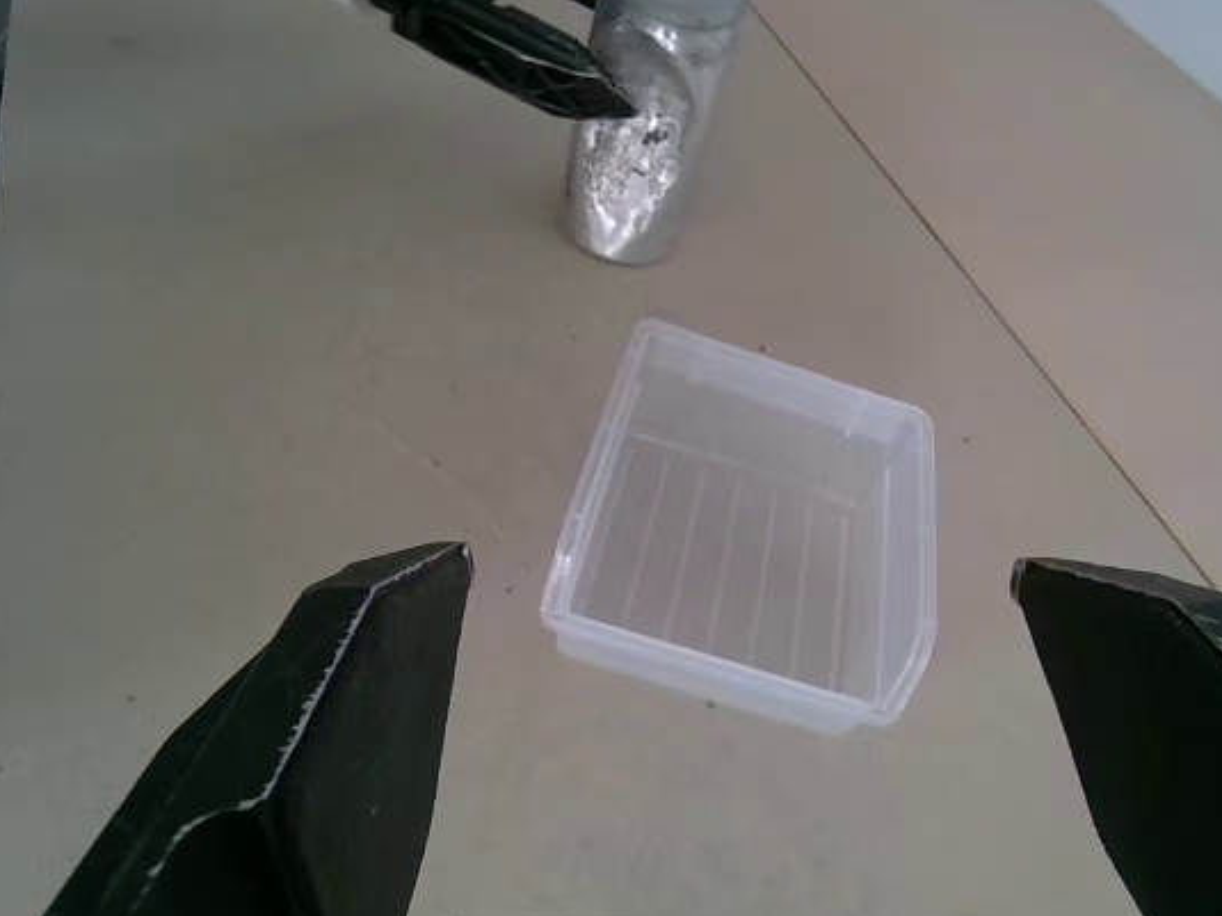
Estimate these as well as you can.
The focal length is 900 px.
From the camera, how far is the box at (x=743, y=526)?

About 30.5 centimeters.

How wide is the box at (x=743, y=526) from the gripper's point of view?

About 11.5 centimeters.

